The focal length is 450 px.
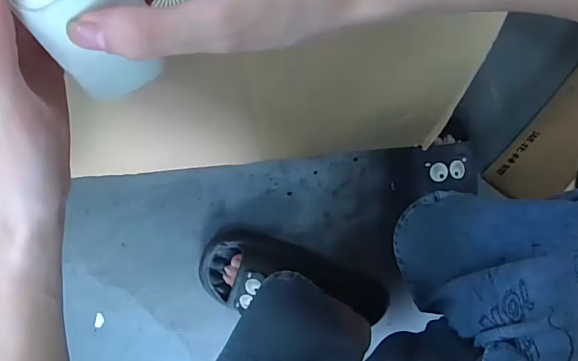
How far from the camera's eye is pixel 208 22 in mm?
146

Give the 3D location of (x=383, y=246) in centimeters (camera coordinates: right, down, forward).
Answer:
(13.0, 9.2, 60.6)

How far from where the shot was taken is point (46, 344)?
0.234 meters

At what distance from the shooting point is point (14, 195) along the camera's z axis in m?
0.160

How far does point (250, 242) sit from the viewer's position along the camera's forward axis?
606mm

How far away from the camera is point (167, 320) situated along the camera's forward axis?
64.7 cm

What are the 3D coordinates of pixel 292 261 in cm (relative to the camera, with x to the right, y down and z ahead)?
(0.5, 11.3, 61.6)

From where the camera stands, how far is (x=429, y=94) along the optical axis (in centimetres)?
32.9

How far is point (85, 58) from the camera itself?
16.5cm

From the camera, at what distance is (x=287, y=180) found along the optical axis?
587mm

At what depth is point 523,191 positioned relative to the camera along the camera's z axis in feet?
1.654
